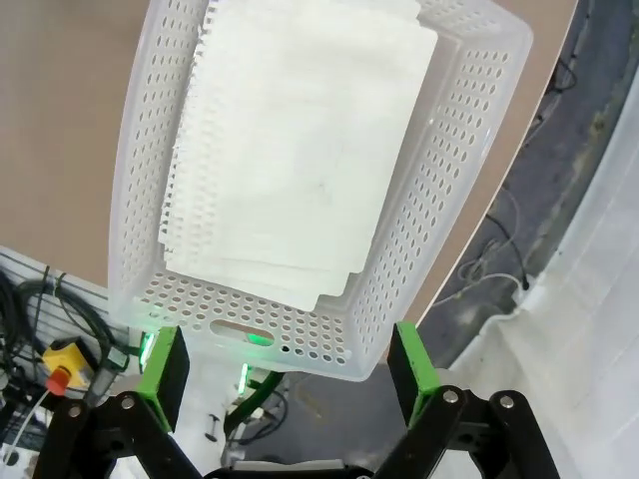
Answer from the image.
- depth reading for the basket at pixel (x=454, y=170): 21.5 centimeters.
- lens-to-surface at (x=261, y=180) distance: 27.1 centimeters.
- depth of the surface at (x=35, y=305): 49.4 centimeters.
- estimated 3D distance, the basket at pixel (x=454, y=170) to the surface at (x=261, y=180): 14.2 centimeters.
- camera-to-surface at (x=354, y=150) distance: 26.5 centimeters.
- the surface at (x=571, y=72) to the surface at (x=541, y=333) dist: 98.5 centimeters.
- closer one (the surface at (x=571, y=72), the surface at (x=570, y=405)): The surface at (x=570, y=405).
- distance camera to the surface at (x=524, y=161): 115.9 centimeters.
